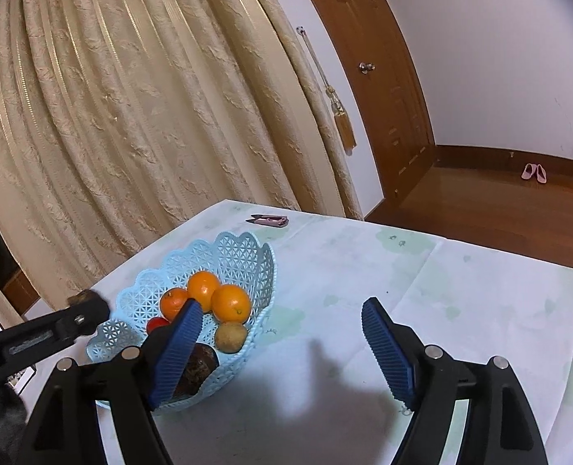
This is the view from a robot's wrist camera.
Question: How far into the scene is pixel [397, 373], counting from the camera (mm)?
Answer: 69 millimetres

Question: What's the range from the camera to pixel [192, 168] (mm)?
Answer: 766 millimetres

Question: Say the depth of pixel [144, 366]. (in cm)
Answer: 6.4 centimetres

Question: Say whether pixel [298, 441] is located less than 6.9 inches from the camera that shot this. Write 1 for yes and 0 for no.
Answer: 1

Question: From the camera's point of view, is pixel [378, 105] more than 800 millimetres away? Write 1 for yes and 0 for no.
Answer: 1

